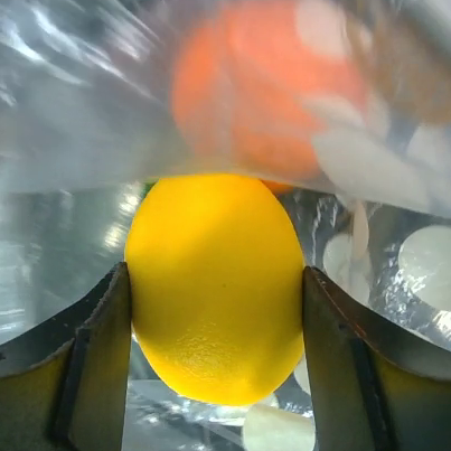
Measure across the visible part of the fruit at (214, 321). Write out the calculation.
Real size ≈ 7.3 cm
Endpoints: (214, 175), (214, 402)
Size in pixels = 402 − 175 = 227 px
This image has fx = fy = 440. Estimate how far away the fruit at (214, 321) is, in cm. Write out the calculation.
Depth = focal length × real size ÷ size in pixels = 440 × 7.3 ÷ 227 = 14.1 cm
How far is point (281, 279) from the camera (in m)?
0.14
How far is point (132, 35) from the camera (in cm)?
22.3
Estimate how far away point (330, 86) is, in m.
0.21
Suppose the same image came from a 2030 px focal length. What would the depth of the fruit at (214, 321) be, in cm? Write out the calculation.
Depth = focal length × real size ÷ size in pixels = 2030 × 7.3 ÷ 227 = 65.3 cm
